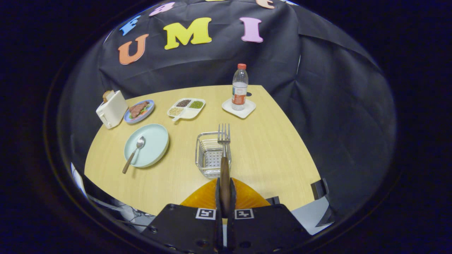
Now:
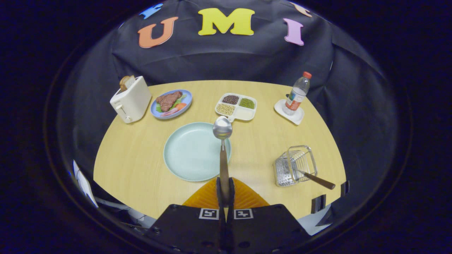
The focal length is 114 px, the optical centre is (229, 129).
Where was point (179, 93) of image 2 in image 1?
[145, 102]
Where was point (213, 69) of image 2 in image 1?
[179, 79]
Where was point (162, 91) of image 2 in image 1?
[135, 102]
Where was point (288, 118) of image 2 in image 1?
[234, 113]
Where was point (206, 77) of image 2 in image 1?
[174, 87]
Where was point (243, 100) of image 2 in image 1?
[194, 102]
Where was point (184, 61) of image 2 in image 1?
[155, 74]
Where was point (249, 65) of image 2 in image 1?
[210, 71]
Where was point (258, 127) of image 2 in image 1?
[199, 124]
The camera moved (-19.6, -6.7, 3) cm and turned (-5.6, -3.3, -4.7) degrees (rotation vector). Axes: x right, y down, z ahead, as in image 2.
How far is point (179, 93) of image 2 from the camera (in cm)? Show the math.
In image 1: (145, 102)
Lens distortion: too large to triangulate
Estimated depth ≈ 49.0 cm
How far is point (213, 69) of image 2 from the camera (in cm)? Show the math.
In image 1: (179, 79)
Lens distortion: too large to triangulate
Estimated depth ≈ 68.5 cm
